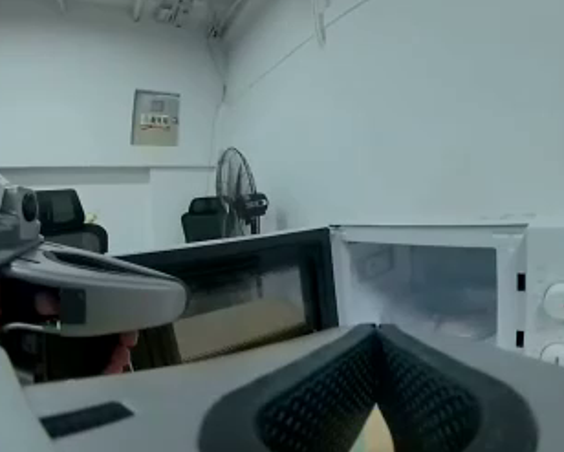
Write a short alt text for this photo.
A gripper's view of a white microwave with its door open in a white-walled room.
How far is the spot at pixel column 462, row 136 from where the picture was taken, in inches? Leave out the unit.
31.2
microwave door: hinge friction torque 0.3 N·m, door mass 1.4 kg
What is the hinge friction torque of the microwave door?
The hinge friction torque of the microwave door is 0.3 N·m.
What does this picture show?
It shows a robot-style gripper in front of an open white microwave, with a fan and black chairs in the background.
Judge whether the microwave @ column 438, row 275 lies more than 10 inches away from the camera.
yes
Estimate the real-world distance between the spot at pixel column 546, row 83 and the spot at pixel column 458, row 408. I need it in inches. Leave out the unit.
38.8
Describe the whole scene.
A gripper with dark textured fingers fills the bottom of the view, and a second grey device is at the left. Behind them is a white microwave with its door open. Further back in the white room are black office chairs, a black fan and a panel on the wall.
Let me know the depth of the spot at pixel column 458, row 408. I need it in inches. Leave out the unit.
2.4
